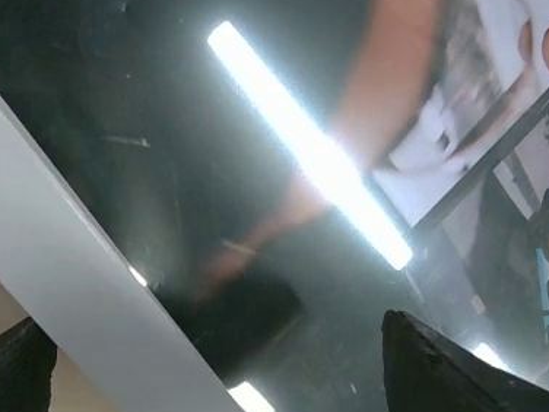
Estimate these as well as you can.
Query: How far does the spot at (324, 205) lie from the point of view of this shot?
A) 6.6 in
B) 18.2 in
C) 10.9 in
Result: A) 6.6 in
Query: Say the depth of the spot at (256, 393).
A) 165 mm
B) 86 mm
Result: A) 165 mm
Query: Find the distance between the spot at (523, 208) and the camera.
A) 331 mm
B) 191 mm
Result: B) 191 mm
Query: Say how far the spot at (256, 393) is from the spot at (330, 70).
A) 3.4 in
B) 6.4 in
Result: A) 3.4 in
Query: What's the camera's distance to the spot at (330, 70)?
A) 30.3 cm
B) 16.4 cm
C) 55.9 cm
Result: B) 16.4 cm
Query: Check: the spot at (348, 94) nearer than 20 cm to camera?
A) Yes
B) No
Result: A) Yes
